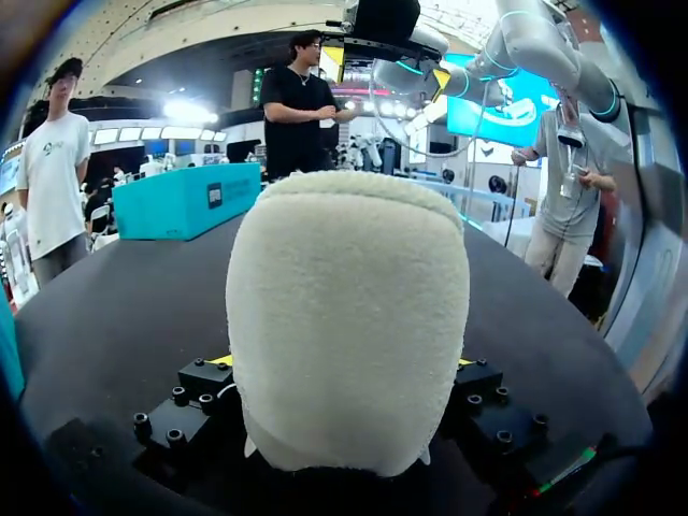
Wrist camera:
Please tell me the depth of pixel x=246, y=97 as seen from the camera. In centimetres, please. Just the number.
=> 400
Pixel x=231, y=132 is it farther from camera than pixel x=467, y=172?
=> yes
How much farther than pixel x=247, y=97 is pixel x=407, y=128 from the camera? In centimetres, please. Just the number.
=> 78
